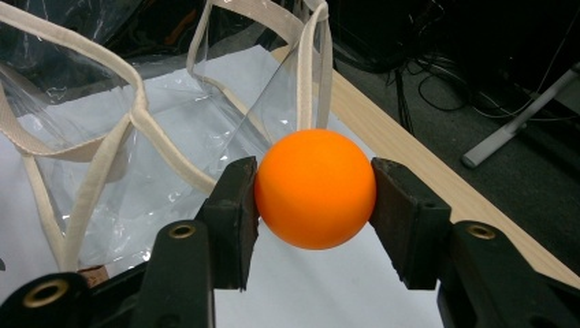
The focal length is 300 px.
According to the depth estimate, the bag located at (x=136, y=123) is 14 cm from the camera.
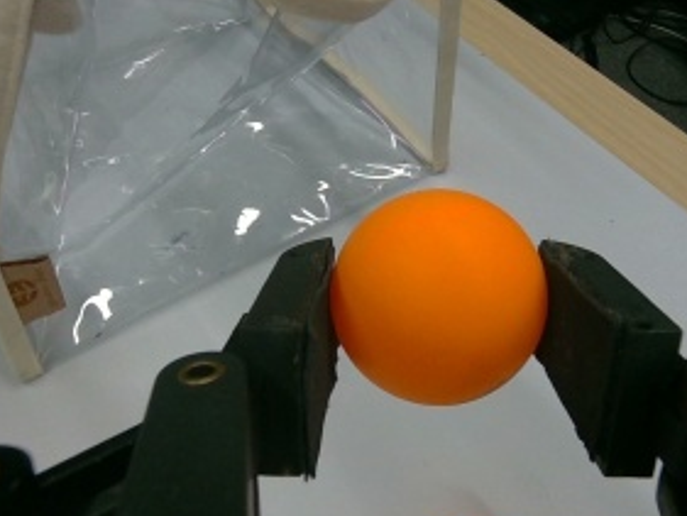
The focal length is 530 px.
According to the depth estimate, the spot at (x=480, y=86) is 38 cm from the camera.
